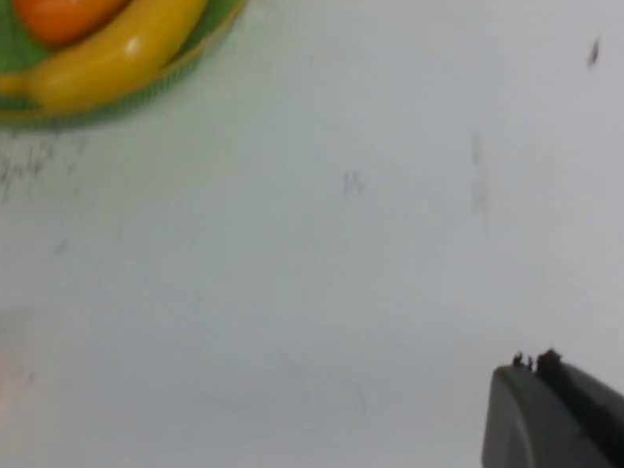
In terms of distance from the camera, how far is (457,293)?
338 mm

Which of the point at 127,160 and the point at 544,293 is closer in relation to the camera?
the point at 544,293

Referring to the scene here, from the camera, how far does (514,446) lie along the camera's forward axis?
9.1cm

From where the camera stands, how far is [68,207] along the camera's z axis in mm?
392

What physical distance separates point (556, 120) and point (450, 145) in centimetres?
5.5

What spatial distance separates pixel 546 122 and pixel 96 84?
0.804ft

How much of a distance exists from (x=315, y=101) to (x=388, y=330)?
0.149m

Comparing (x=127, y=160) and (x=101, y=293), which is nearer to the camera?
(x=101, y=293)

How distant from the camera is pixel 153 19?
1.358 ft

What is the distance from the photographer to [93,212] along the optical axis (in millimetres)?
388

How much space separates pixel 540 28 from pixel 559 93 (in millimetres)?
50

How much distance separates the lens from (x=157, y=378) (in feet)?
1.082

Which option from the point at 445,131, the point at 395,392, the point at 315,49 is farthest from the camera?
the point at 315,49

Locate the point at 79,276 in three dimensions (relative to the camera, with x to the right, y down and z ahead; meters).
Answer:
(-0.121, 0.022, 0.366)

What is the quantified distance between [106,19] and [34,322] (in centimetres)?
19.1

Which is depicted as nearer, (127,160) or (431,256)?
(431,256)

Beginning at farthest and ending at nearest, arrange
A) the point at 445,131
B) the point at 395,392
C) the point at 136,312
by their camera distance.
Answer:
the point at 445,131
the point at 136,312
the point at 395,392

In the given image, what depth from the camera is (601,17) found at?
0.420 meters

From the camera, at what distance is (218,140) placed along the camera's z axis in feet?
1.332

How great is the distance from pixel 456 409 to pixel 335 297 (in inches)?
2.94

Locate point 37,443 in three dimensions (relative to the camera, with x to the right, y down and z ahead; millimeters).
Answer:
(-125, 95, 318)

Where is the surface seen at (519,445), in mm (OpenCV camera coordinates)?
(25, 26, 90)

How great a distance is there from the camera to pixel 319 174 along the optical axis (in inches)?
15.17
